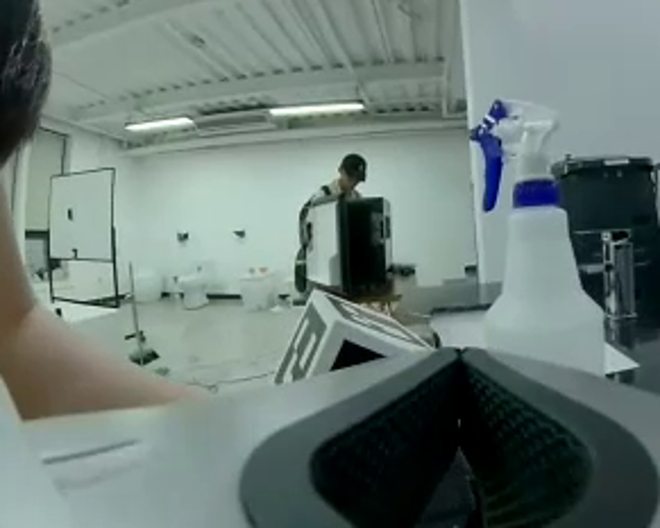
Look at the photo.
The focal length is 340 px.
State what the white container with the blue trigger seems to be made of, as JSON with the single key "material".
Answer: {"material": "plastic"}
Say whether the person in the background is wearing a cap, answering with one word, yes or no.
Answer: Yes
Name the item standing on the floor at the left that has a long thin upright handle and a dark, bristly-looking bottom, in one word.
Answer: Broom
How long would a straight line from the bottle at x=545, y=266 to the surface at x=636, y=23 be? No need to be exact.
Answer: roughly 2.8 meters
How far from the camera would you say the surface at x=432, y=293 is? No need to be exact.
Answer: The depth is 1.0 meters.
Does the camera see the bottle at x=545, y=266 from a shorter distance than the surface at x=173, y=21?
Answer: Yep.
